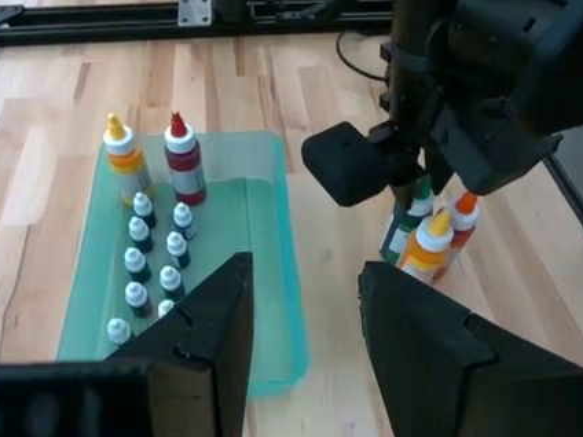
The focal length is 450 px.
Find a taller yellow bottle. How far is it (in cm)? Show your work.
Location: (125, 157)
Edge pixels: (109, 163), (142, 152)
Size in the image = sqrt((142 - 109)^2 + (163 - 152)^2) = 35 px
Physical size ≈ 3.2 cm
Depth = focal length * physical size / size in the image = 450 * 3.2 / 35 = 41.1 cm
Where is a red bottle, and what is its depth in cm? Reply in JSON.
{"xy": [180, 142], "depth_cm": 41.8}
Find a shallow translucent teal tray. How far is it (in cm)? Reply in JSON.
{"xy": [242, 217], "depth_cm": 48.1}
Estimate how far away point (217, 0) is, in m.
0.649
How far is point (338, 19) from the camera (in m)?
0.684
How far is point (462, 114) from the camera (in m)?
0.270
